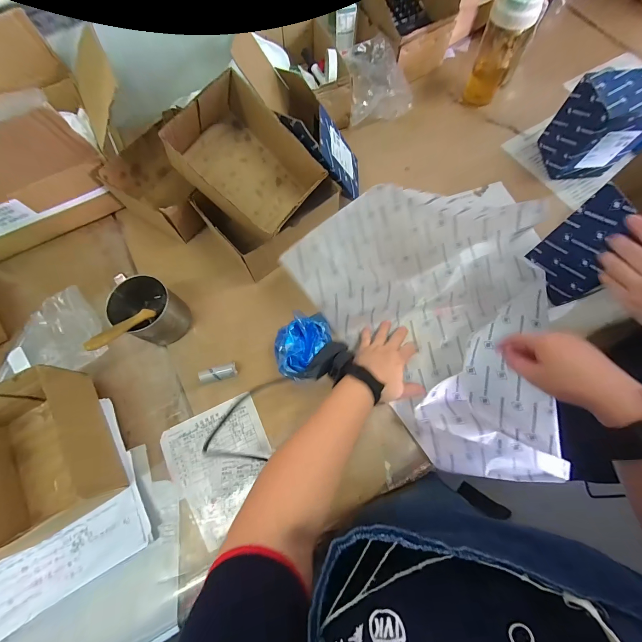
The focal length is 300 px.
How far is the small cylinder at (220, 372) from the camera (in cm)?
47.3
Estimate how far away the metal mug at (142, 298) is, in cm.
47.9
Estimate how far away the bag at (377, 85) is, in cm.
63.4
